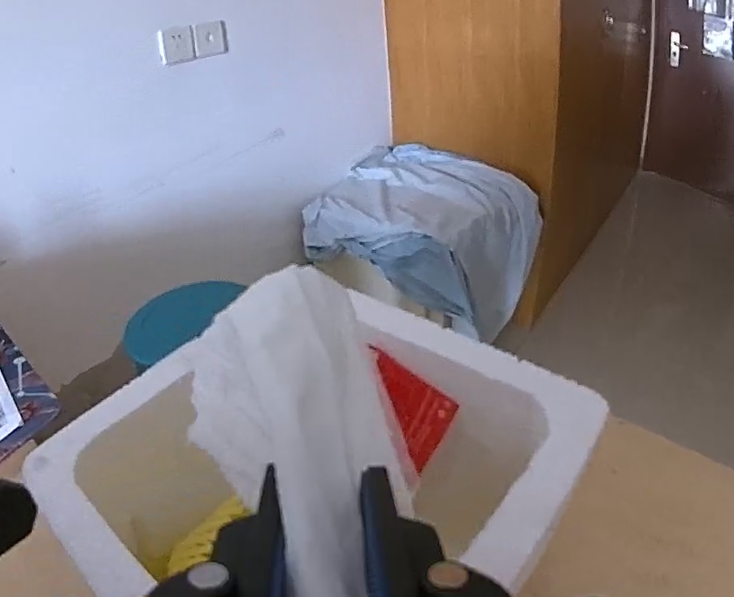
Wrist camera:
**How far away does the spot at pixel column 668, row 215 sit from the point where this was shot? Reply in plain English.**
Approximately 268 centimeters.

**Quick one: the spot at pixel column 672, row 169 or the spot at pixel column 319, row 194, which is farther out from the camera? Reply in plain English.**
The farther one is the spot at pixel column 672, row 169.

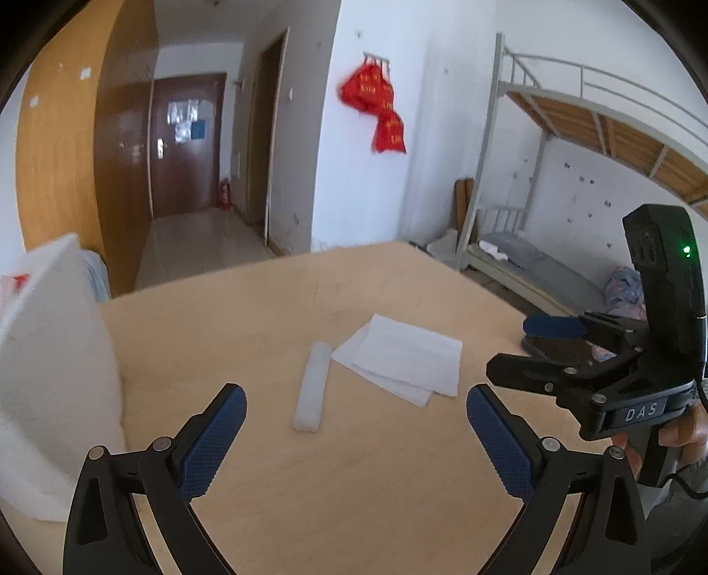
**How far away does the spot at pixel column 241, row 278 sit from the point where this was shot? Reply in plain English.**
Approximately 41 centimeters.

**Quick one: the spot at pixel column 246, row 363 or the spot at pixel column 335, row 498, which is farther out from the camera? Reply in plain English.**
The farther one is the spot at pixel column 246, row 363.

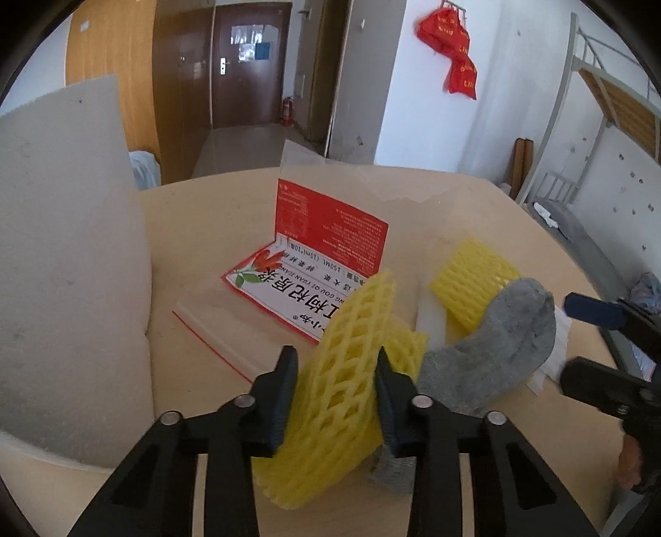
**How far away does the spot at pixel column 429, row 432 sit from the point where this was shot? Reply in plain English.**
Approximately 6 centimeters.

**Quick one: the spot at pixel column 117, row 319 or the spot at pixel column 265, row 283, which is farther out from the camera? Reply in plain English.**
The farther one is the spot at pixel column 265, row 283.

